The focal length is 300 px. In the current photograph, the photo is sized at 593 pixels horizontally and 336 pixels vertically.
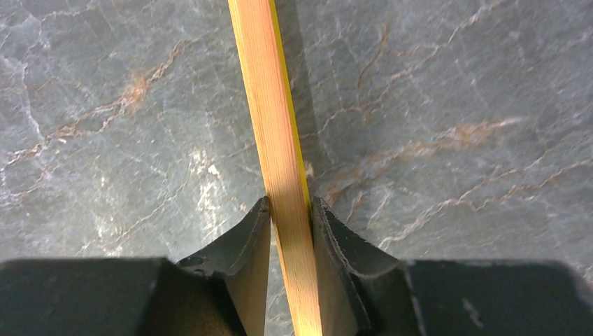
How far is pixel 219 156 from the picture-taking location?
0.506 ft

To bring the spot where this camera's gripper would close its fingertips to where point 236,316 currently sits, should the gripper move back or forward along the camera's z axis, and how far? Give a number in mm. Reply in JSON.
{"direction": "back", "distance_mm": 90}

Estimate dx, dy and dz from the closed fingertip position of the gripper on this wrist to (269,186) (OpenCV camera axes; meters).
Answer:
(-0.011, -0.009, -0.010)

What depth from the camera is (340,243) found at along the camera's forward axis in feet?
0.29

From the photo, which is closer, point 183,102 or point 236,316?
point 236,316

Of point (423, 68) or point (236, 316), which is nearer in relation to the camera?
point (236, 316)

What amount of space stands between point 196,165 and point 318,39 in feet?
0.28

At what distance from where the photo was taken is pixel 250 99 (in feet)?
0.45

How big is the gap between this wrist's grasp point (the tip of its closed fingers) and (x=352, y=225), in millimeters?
33

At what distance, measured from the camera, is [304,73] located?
0.14m

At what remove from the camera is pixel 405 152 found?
0.474ft

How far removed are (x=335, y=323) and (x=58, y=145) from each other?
0.17 m

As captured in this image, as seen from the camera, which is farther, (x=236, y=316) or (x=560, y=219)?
(x=560, y=219)

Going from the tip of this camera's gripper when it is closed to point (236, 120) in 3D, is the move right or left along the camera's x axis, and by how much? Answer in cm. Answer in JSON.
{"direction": "left", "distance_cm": 2.8}

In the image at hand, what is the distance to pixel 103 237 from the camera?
17.0cm

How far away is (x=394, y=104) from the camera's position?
14.1cm

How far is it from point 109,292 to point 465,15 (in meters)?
0.16

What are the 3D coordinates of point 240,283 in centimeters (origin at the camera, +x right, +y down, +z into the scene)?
(-1.1, 2.4, 6.4)

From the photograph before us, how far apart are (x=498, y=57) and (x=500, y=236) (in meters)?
0.08

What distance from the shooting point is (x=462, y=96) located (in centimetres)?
13.7

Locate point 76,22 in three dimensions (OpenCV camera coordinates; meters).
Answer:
(-0.109, -0.074, 0.150)

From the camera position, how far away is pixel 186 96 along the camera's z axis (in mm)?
150

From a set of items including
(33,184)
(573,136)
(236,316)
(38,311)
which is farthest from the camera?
(33,184)

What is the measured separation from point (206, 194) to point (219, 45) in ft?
0.24

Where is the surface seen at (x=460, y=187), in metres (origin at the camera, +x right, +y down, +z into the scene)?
(0.080, 0.009, 0.145)

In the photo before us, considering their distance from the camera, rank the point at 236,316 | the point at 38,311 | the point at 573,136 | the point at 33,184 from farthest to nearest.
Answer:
the point at 33,184
the point at 573,136
the point at 236,316
the point at 38,311

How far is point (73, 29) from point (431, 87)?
0.18 meters
